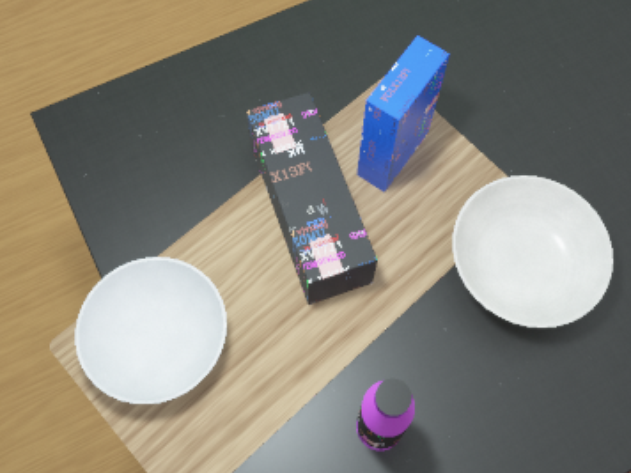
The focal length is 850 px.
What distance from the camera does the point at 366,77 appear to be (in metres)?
0.991

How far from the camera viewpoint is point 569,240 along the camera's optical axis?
2.964 feet

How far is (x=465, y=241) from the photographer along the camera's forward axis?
2.918ft

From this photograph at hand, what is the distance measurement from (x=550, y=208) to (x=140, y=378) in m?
0.457

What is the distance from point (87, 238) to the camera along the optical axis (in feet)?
2.999

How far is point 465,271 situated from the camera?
0.870m

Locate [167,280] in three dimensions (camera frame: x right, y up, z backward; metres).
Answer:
(-0.149, -0.044, -0.876)

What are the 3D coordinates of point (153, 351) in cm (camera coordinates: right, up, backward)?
(-16.0, -11.3, -86.5)

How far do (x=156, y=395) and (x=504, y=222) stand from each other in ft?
1.310

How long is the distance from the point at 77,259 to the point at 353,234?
117.8 centimetres

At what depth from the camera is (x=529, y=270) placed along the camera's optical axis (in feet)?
2.952

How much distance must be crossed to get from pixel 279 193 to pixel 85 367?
0.244 meters

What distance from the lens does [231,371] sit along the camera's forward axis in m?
0.863

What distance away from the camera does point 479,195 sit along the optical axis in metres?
0.889
